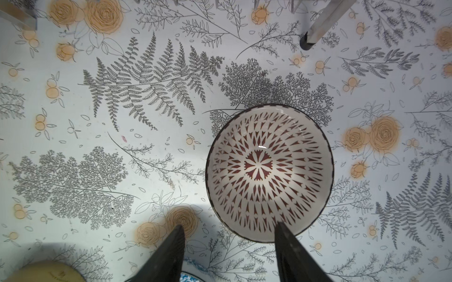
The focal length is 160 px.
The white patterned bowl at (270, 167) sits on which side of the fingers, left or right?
Should be right.
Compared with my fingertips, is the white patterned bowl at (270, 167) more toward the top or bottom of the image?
The white patterned bowl at (270, 167) is nearer the top of the image than the fingertips.
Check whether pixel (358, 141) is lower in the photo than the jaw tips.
No.
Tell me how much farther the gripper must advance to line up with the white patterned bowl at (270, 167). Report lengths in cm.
It's 9.0 centimetres.
